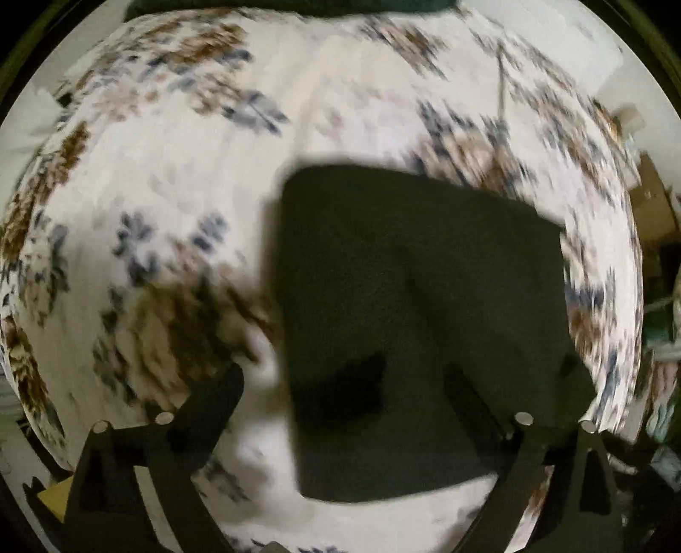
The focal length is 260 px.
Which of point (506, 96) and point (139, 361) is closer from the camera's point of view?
point (139, 361)

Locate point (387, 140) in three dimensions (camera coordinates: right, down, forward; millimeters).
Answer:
(45, -147, 228)

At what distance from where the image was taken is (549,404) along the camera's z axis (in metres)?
0.189

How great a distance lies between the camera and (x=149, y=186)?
7.28 inches

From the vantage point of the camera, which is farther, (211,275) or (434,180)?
(434,180)

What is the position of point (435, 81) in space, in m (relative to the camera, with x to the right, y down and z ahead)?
(0.134, -0.297, 0.270)

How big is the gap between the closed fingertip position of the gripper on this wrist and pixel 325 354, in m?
0.043

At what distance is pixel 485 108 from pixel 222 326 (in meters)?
0.433

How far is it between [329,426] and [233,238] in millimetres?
158

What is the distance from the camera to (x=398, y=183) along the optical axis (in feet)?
0.663

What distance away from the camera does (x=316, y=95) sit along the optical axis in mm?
227

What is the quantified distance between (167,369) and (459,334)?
23.0cm

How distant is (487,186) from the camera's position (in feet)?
0.780

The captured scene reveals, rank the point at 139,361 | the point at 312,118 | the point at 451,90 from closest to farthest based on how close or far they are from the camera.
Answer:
the point at 139,361, the point at 312,118, the point at 451,90

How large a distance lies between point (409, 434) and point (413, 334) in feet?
0.249

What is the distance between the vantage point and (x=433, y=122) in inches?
9.72

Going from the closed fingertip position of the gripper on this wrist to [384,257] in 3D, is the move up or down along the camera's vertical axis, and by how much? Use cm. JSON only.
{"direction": "up", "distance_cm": 5.7}

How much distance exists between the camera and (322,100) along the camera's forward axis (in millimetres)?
226

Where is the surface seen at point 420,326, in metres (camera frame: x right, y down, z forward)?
(0.058, 0.028, 0.184)

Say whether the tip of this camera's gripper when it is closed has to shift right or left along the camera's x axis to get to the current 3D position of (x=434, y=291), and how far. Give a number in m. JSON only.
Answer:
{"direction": "right", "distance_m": 0.071}

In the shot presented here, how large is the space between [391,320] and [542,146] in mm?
395

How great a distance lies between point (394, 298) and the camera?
0.184 metres

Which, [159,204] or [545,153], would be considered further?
[545,153]

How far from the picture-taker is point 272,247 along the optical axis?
19.3 cm

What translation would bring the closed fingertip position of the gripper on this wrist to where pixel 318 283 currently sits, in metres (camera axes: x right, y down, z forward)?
(-0.016, -0.038, 0.049)

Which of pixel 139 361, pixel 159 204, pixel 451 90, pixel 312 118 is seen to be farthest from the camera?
pixel 451 90

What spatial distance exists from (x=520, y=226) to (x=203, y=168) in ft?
1.040
